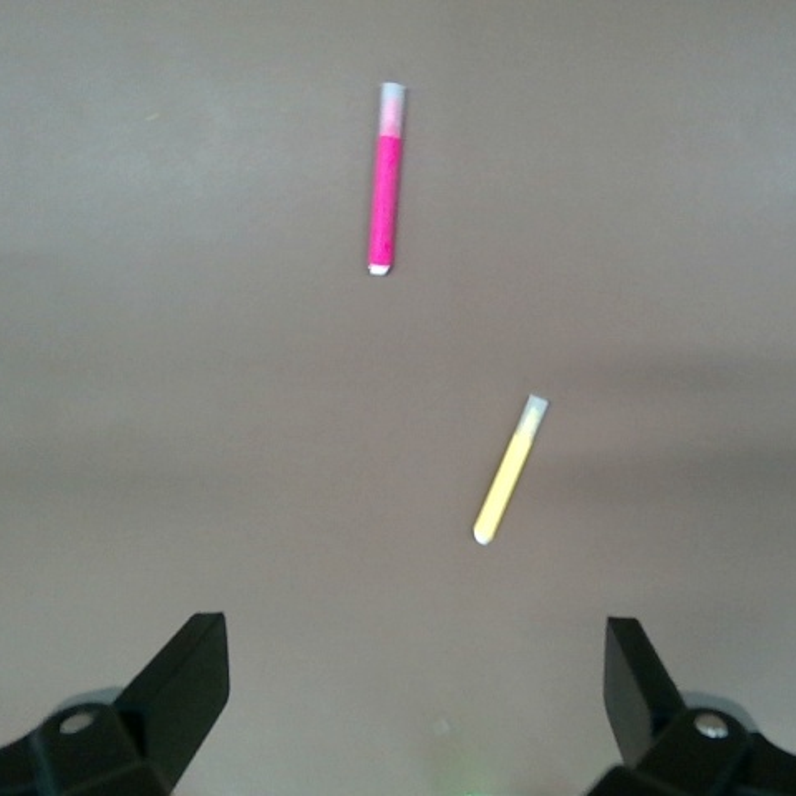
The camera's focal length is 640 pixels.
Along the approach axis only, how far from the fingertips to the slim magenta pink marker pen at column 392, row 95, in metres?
~0.318 metres
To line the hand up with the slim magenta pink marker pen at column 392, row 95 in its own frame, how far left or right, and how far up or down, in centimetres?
left 3.8 centimetres, up 24.0 centimetres
